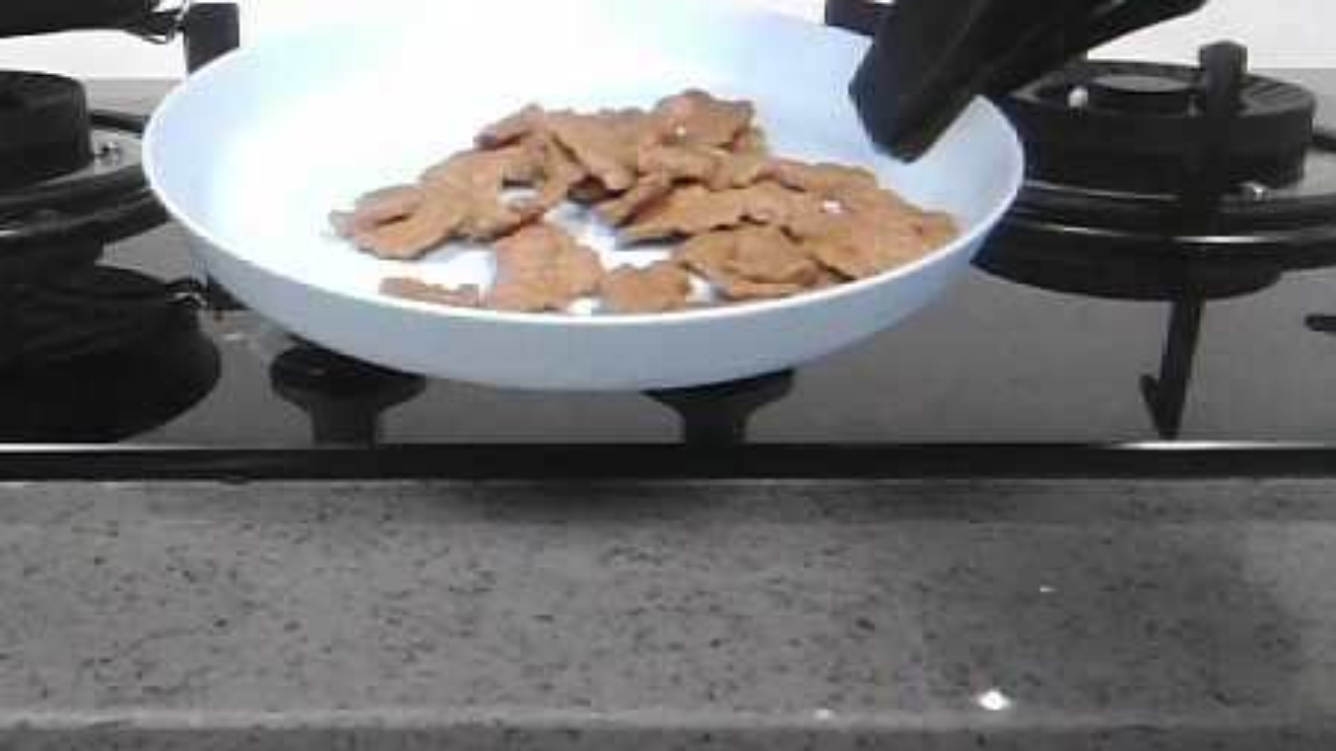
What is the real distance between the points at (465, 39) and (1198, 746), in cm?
25.4
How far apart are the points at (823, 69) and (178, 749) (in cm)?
23.7
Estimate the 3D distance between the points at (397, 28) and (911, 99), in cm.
13.5
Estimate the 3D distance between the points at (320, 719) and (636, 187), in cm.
13.2
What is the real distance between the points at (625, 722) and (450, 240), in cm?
11.6
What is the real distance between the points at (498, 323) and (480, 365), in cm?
1.2
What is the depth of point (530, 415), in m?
0.861
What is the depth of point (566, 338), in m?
0.241
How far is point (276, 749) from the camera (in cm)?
23.4
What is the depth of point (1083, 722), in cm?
23.1
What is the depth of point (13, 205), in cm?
46.7
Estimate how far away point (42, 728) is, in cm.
23.4
